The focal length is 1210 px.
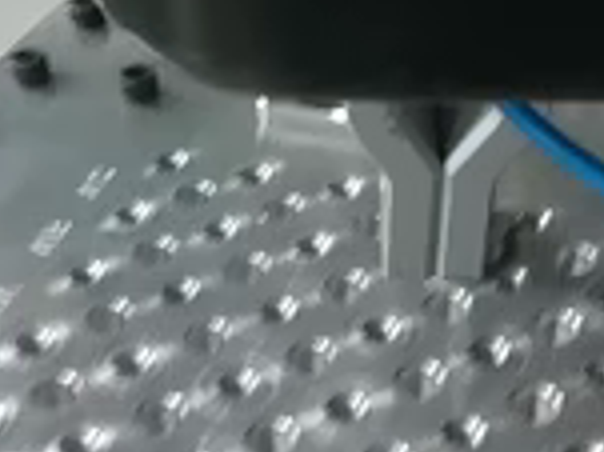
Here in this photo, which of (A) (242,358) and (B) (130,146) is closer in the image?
(A) (242,358)

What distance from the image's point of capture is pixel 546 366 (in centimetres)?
21.3

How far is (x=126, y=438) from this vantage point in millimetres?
206

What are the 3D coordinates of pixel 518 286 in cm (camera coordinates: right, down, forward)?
(4.1, 1.1, 23.2)

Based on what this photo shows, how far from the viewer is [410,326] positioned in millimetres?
223

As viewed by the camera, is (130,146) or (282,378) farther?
(130,146)

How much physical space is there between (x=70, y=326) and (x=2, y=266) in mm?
25

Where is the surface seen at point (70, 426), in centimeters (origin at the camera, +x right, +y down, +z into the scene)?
(-3.9, 3.4, 20.9)

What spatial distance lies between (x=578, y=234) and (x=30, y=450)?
112mm

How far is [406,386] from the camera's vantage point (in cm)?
21.1

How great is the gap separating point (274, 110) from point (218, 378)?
8.1cm

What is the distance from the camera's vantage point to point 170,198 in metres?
0.259

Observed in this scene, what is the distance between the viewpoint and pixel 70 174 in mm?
269

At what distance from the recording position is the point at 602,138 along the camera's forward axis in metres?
0.266

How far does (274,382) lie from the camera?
21.4cm

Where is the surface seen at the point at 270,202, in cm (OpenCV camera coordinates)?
(-0.7, -0.5, 25.5)

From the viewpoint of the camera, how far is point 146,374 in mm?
218

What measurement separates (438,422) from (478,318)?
1.04 inches

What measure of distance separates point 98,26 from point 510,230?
0.135 m
